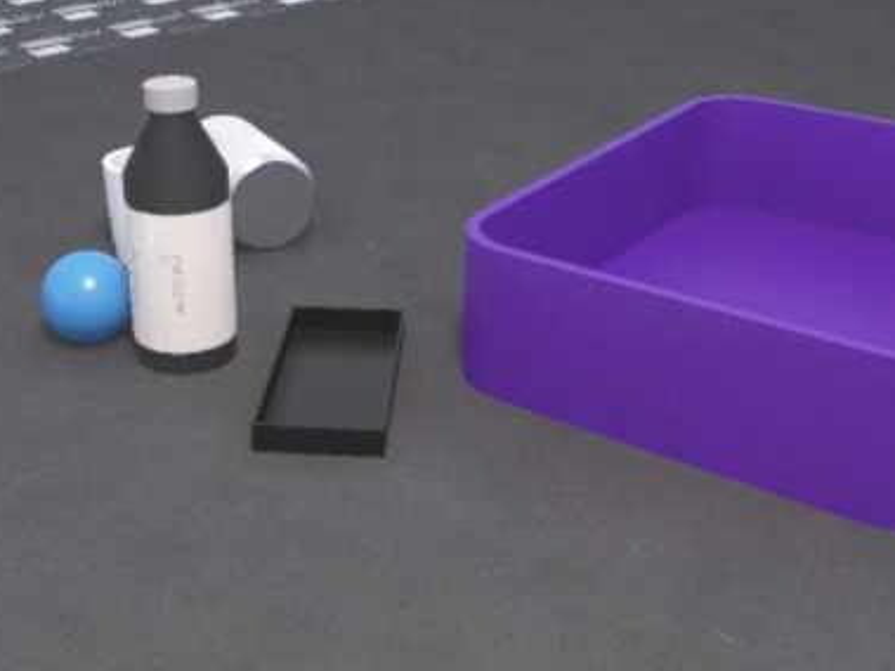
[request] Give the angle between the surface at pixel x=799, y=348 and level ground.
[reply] about 89 deg
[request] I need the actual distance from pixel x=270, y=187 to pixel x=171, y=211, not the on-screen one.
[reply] about 20.1 cm
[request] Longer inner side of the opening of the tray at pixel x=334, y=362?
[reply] about 14.9 cm
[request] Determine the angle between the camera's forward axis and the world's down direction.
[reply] about 64 deg
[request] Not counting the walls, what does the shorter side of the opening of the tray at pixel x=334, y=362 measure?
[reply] about 6.9 cm
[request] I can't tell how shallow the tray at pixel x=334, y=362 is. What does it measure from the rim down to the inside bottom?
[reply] about 1.5 cm
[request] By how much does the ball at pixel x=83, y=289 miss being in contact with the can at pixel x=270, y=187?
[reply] about 11.6 cm
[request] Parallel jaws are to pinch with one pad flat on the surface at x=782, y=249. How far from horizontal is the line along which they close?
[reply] about 90 deg
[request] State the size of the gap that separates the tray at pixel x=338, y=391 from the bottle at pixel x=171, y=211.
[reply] about 2.9 cm
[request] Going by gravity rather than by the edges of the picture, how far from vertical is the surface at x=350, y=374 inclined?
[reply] about 90 deg
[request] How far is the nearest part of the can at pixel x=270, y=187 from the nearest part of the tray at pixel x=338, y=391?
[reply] about 12.2 cm
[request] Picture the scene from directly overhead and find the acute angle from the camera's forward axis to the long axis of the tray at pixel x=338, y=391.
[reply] about 2 deg
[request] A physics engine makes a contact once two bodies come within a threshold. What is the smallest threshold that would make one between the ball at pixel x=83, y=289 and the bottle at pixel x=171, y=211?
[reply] about 0.7 cm
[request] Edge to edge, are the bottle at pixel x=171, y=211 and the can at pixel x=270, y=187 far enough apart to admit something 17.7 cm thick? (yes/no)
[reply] no
